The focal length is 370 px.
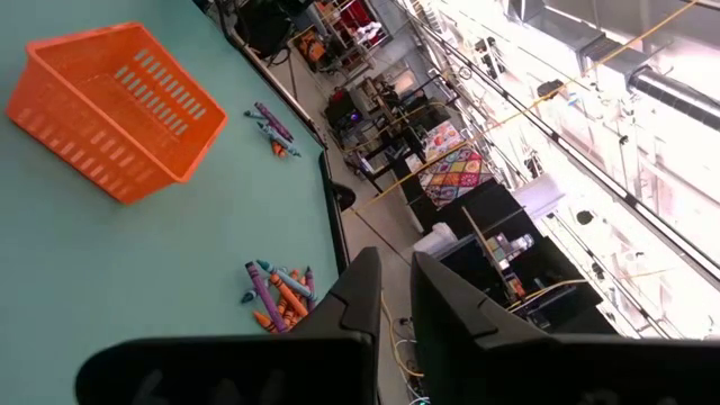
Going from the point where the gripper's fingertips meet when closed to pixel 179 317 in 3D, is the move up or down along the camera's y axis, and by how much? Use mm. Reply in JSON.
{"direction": "down", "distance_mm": 67}

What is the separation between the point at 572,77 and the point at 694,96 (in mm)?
1058

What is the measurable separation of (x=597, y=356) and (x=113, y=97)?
1.326 feet

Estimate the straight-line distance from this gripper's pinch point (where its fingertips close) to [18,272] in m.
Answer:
0.218

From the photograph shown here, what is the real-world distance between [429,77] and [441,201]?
1383mm

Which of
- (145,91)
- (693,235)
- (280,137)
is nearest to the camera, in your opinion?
(145,91)

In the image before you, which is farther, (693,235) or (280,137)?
(693,235)

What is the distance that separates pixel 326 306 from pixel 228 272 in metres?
0.311

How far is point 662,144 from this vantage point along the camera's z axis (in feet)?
8.953

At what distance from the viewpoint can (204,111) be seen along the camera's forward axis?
37.7cm

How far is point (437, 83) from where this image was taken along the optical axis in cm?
394.6

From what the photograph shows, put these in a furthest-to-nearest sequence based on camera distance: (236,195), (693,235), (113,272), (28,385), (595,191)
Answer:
(595,191)
(693,235)
(236,195)
(113,272)
(28,385)

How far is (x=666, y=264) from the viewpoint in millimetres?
3011

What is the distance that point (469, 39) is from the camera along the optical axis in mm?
3877

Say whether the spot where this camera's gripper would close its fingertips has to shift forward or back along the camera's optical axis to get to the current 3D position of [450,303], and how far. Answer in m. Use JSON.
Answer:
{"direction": "back", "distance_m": 0.038}

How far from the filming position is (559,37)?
3158mm

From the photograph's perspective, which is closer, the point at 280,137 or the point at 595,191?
the point at 280,137

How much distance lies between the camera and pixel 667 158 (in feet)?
9.025

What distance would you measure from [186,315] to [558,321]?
295.5 cm

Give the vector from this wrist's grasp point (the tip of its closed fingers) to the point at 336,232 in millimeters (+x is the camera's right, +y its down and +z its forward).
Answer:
(-59, 30, 531)

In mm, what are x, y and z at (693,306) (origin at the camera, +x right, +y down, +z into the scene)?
(2641, 819, 2893)

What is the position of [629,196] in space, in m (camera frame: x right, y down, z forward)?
(2.299, -0.072, 3.130)

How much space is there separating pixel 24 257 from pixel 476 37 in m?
4.276

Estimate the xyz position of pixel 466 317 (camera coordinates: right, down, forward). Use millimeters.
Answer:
(18, 20, 66)

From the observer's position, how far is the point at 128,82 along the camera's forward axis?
0.348 meters

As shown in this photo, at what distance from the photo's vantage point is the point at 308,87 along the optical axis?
3.816m

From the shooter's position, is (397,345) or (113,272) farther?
(397,345)
